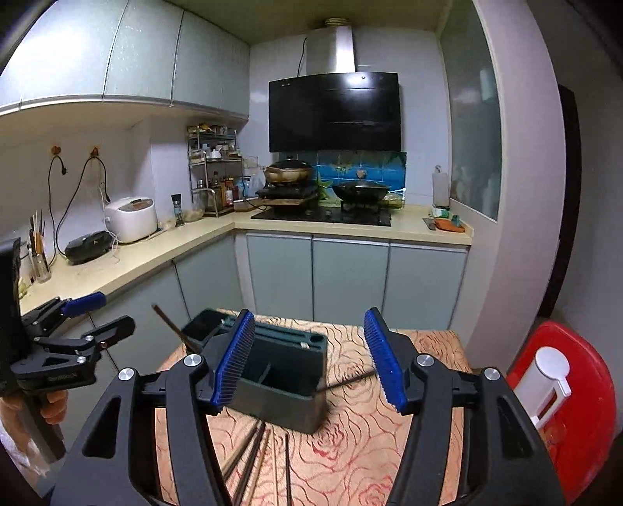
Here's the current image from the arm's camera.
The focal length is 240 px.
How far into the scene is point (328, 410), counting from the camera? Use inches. 13.6 in
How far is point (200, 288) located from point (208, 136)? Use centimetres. 94.5 cm
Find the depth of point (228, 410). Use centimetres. 33.8 cm
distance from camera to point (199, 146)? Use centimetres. 123.2 cm
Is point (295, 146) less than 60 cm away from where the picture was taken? No
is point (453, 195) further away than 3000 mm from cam No
